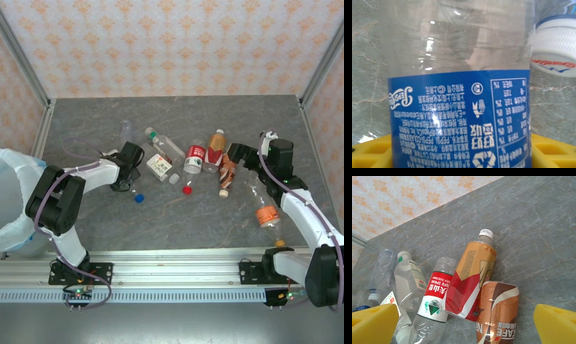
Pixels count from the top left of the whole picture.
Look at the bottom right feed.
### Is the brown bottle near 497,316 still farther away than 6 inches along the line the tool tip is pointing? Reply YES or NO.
NO

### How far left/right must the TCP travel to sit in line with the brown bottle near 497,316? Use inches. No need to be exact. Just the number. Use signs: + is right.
2

